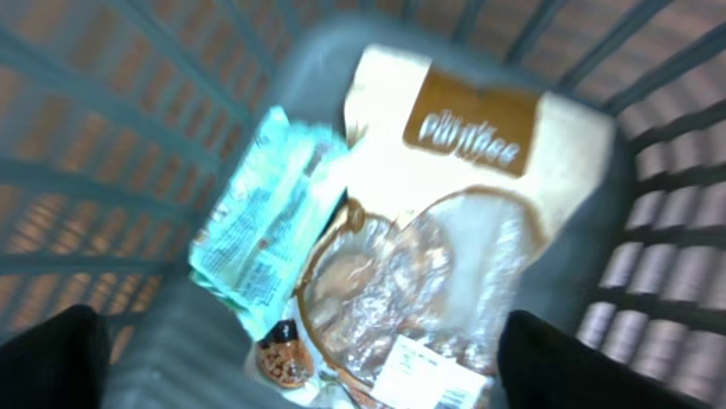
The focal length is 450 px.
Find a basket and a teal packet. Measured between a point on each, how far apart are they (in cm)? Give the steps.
Basket: at (81, 49), depth ≈ 15.2 cm
Teal packet: at (257, 237), depth ≈ 26.0 cm
Difference in the image plane ≈ 9.4 cm
Depth difference = 26.0 − 15.2 = 10.8 cm
Straight-line distance = √(difference in the image plane² + depth difference²) = √(9.4² + 10.8²) = 14.3 cm
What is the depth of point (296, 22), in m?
0.27
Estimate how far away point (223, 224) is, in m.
0.26
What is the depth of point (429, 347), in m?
0.24
